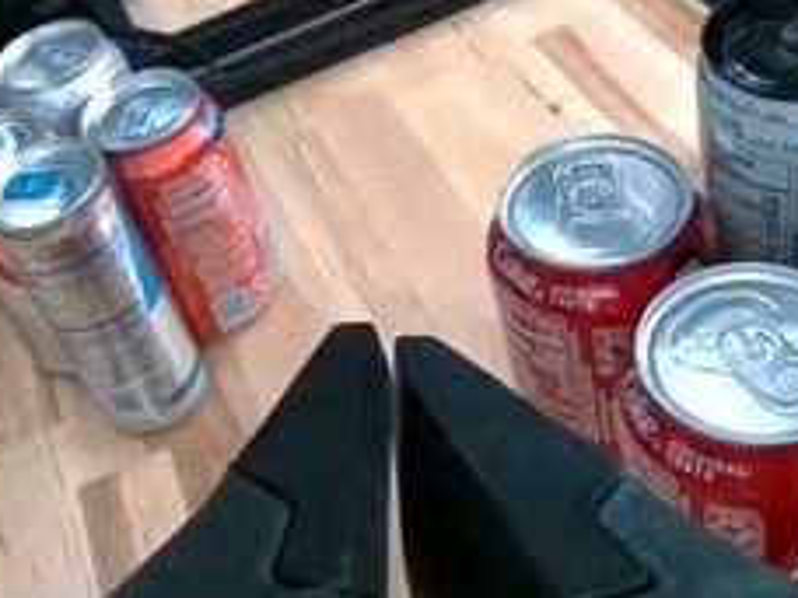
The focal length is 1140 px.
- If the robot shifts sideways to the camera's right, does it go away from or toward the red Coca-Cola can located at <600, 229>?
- Toward.
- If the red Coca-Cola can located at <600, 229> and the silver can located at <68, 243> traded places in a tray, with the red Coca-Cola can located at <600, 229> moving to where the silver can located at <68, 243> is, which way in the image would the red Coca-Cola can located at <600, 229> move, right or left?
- Left.
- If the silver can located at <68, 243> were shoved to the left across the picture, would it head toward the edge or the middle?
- The edge.
